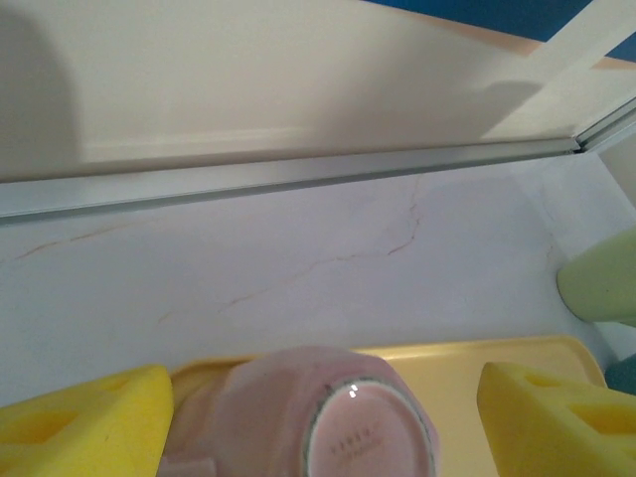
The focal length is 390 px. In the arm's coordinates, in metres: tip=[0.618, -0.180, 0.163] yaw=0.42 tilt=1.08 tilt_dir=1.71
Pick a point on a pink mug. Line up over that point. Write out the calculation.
Pink mug: pixel (299, 418)
Where the gripper would land: (279, 403)
Error right in the image ≈ 0.004 m
Error up in the image ≈ -0.005 m
Image right, in the arm's axes = (cos(yaw), sin(yaw)) = (cos(0.42), sin(0.42)) = (0.913, 0.408)
Image up, in the arm's axes = (-sin(yaw), cos(yaw)) = (-0.408, 0.913)
Move = error right × image right + error up × image up = 0.004 × (0.913, 0.408) + (-0.005) × (-0.408, 0.913) = (0.006, -0.003) m
Goal = tip + move = (0.618, -0.180) + (0.006, -0.003) = (0.624, -0.183) m
Length of the move = √(0.006² + (-0.003)²) = 0.007 m
Already lined up (within 0.02 m)? 0.007 < 0.02, so yes
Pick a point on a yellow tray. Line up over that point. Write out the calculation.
Yellow tray: pixel (447, 371)
Where the gripper would land: (279, 403)
Error right in the image ≈ 0.169 m
Error up in the image ≈ 0.049 m
Image right, in the arm's axes = (cos(yaw), sin(yaw)) = (cos(0.42), sin(0.42)) = (0.913, 0.408)
Image up, in the arm's axes = (-sin(yaw), cos(yaw)) = (-0.408, 0.913)
Move = error right × image right + error up × image up = 0.169 × (0.913, 0.408) + 0.049 × (-0.408, 0.913) = (0.134, 0.114) m
Goal = tip + move = (0.618, -0.180) + (0.134, 0.114) = (0.752, -0.066) m
Length of the move = √(0.134² + 0.114²) = 0.176 m
Already lined up (within 0.02 m)? 0.176 ≥ 0.02, so no
